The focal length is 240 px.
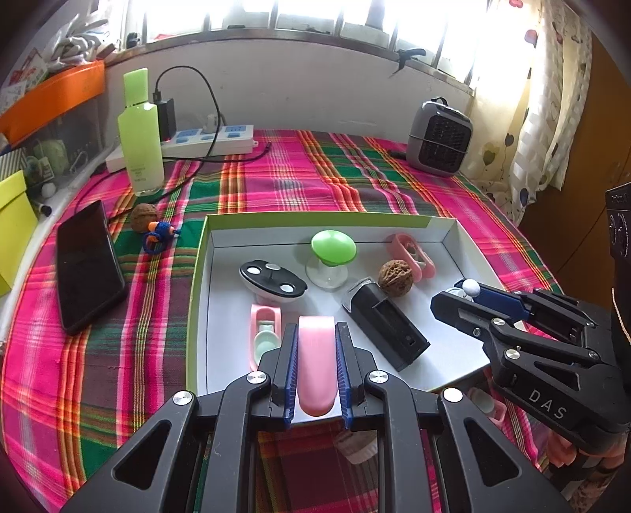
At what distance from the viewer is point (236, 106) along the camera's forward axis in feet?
1.359

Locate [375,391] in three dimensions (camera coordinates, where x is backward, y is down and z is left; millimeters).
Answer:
(-73, 41, -20)

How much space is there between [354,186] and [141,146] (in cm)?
26.5

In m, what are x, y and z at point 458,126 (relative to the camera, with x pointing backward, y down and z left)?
(-0.311, -0.244, -0.246)

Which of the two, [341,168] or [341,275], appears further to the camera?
[341,168]

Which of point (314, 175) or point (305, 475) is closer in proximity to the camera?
point (305, 475)

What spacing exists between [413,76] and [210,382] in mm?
692

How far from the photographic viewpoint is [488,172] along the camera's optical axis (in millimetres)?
560

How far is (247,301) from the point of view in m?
0.166

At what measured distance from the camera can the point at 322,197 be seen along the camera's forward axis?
0.266 metres

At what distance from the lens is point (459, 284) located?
0.493 feet

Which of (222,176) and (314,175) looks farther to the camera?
(314,175)

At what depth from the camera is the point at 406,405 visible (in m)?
0.063

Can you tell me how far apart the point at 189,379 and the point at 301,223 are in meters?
0.140

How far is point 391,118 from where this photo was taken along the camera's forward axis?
51.2cm

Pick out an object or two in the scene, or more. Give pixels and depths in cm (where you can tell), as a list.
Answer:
- white tray [316, 219]: 19.3 cm
- white cap [355, 446]: 9.6 cm
- green bottle [140, 134]: 18.1 cm
- phone [85, 264]
- black block [385, 324]: 14.7 cm
- walnut [144, 217]: 17.9 cm

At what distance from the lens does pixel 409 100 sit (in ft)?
1.564

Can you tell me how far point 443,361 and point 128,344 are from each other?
0.750 feet
